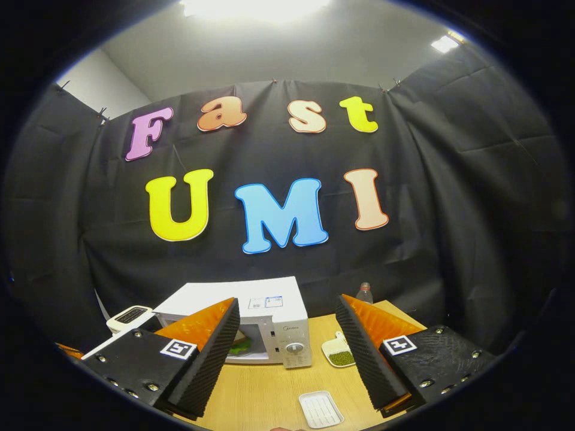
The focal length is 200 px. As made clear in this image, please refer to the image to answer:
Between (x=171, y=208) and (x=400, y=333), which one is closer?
(x=400, y=333)

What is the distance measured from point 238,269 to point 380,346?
2.313 feet

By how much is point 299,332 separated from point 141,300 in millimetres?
772

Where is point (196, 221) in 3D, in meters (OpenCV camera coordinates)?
(-0.345, 0.023, 0.671)

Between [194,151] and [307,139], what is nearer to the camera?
[194,151]

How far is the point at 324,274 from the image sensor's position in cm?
75.3

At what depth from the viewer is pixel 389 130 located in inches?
32.36

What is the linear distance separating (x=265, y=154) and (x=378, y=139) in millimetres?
575

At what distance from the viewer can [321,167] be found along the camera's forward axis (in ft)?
2.56

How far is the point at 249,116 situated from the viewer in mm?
735

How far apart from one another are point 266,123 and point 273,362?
3.308 ft

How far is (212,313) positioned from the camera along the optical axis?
0.360 ft

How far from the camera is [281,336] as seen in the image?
360mm

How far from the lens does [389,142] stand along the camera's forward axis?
0.82 meters

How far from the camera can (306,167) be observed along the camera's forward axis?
2.527ft

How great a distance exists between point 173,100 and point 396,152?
1188mm

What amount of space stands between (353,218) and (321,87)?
80.4cm

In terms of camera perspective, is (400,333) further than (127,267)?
No

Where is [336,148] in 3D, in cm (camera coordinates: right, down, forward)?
(22.2, -33.9, 79.2)

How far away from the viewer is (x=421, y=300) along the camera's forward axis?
2.375ft

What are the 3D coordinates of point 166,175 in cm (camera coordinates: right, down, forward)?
(-50.2, -19.5, 66.8)
